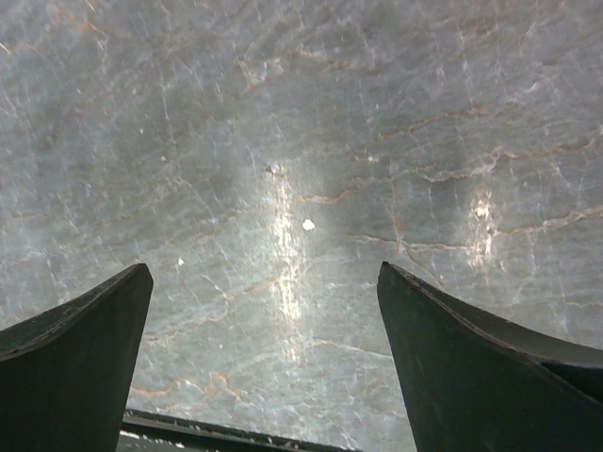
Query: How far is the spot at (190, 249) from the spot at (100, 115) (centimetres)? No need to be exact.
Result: 12 cm
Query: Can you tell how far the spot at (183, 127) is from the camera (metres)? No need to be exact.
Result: 0.27 m
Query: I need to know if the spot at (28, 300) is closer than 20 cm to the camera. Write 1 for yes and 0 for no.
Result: 0
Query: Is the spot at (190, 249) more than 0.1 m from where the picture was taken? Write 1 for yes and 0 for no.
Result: 1
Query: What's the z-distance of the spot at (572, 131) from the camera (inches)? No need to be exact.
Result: 8 in
